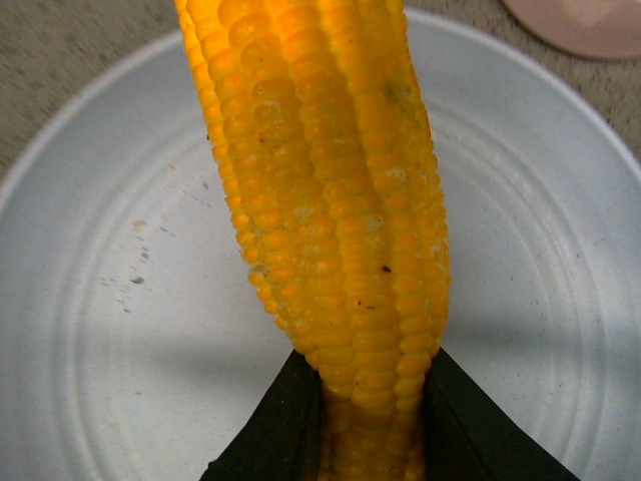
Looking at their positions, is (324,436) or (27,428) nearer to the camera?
(324,436)

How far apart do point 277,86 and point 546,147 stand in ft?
0.337

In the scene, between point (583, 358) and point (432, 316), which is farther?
point (583, 358)

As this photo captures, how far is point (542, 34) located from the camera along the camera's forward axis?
152mm

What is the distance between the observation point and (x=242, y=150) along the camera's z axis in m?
0.074

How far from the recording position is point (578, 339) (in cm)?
13.9

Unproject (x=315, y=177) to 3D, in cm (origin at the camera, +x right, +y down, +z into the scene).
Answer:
(-0.1, -1.2, 7.1)

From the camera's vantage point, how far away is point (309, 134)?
7.0 centimetres

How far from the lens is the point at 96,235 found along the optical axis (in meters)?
0.131

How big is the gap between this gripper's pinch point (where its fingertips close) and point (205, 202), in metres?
0.072

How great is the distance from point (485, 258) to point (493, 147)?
3.9 centimetres

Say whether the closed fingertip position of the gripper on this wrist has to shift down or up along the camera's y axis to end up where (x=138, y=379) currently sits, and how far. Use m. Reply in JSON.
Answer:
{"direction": "down", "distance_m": 0.023}

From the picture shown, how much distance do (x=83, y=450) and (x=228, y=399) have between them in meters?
0.049

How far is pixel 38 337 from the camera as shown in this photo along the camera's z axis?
0.125m

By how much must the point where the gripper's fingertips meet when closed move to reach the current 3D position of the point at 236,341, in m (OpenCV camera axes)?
(-0.037, 0.010, 0.036)

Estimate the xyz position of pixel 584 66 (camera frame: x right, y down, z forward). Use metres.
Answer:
(0.103, -0.070, 0.155)

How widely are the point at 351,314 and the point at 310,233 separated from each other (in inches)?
0.65

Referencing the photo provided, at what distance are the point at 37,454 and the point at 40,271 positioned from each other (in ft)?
0.188

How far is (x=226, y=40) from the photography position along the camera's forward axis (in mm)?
72

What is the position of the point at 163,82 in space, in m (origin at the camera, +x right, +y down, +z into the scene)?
(-0.048, -0.050, 0.122)

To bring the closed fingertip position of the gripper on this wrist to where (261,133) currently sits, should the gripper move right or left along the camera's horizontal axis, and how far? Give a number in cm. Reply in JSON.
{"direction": "left", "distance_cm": 1.9}

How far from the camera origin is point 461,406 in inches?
2.76

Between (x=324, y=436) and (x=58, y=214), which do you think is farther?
(x=58, y=214)

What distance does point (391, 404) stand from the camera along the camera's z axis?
77 mm

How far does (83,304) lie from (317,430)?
95 millimetres
